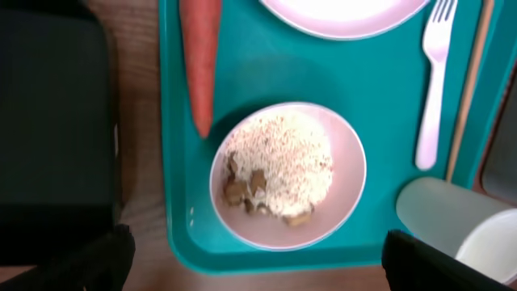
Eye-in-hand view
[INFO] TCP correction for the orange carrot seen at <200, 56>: 4.1 cm to the left, 4.8 cm up
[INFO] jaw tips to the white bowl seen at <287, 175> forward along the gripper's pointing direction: 11.7 cm
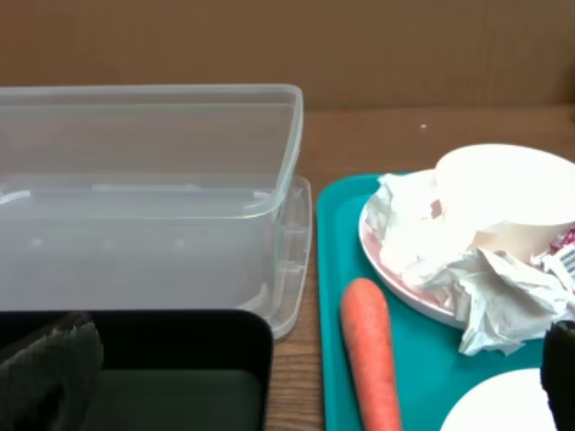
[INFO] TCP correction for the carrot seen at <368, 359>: 2.6 cm to the right, 13.4 cm down
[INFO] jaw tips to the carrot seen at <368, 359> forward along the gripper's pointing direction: 11.6 cm
